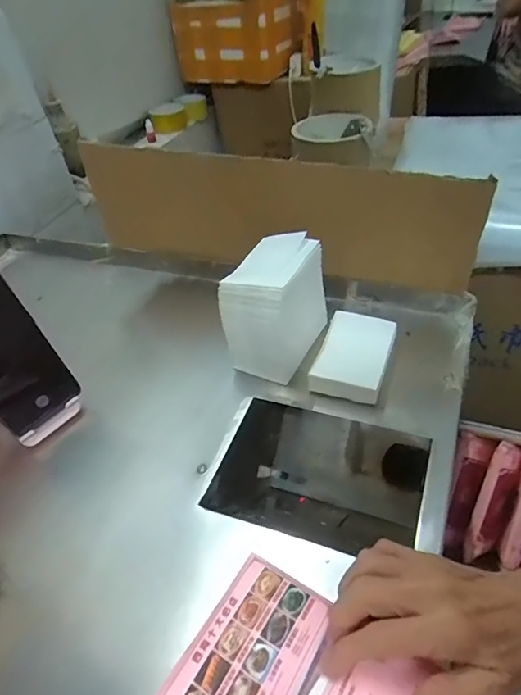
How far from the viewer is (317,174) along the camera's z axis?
0.484 metres

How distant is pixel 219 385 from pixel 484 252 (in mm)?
343

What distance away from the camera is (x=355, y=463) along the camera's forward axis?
0.553m

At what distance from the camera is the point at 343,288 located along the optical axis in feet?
1.852

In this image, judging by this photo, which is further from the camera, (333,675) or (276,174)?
(276,174)

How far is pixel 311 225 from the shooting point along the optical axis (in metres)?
0.551

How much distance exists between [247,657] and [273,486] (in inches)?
11.28

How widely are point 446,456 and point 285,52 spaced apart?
104.8 cm

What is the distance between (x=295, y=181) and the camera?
1.615 feet

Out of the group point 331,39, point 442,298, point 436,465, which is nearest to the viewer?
point 436,465

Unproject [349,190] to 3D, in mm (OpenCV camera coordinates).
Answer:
(94, -165, 488)

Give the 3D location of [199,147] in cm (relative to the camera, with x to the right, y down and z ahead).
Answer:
(-15.5, -51.0, 117.8)

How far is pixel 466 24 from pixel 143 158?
1.297 metres

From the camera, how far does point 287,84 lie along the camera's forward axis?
108.4 cm

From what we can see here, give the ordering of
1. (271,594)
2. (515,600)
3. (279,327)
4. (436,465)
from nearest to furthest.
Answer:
(515,600), (271,594), (436,465), (279,327)

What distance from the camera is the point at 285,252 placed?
45.6 centimetres

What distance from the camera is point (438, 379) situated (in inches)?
18.06

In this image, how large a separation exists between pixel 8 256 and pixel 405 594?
739 millimetres

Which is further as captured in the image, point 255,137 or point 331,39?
point 255,137

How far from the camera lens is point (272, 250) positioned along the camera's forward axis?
0.462 metres

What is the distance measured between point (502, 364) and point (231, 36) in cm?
90.2

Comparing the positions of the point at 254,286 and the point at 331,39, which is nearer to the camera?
the point at 254,286

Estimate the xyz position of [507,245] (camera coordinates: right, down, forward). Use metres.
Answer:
(0.280, -0.115, 0.524)
